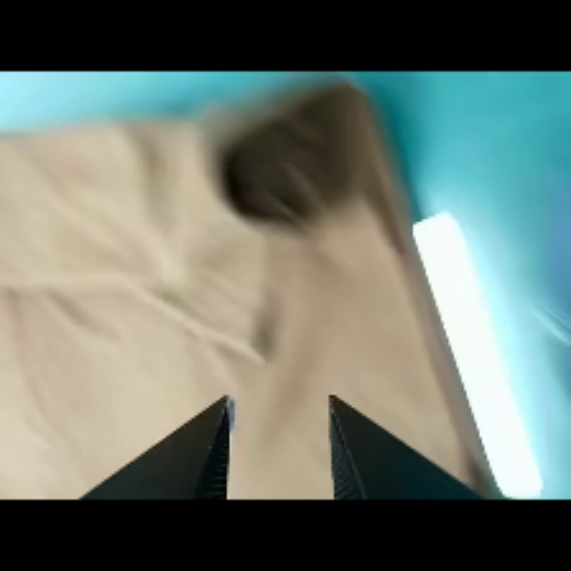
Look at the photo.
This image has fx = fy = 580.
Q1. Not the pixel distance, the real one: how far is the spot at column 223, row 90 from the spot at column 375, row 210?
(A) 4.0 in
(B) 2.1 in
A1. A

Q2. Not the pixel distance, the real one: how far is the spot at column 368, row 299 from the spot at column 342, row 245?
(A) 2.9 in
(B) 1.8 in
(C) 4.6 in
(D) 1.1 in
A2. D

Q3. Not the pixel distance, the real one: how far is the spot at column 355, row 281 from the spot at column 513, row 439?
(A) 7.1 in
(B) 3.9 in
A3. B

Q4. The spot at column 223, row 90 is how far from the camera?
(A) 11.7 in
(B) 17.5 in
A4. A

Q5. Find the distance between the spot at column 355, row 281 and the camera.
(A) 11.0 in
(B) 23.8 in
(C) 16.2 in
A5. A

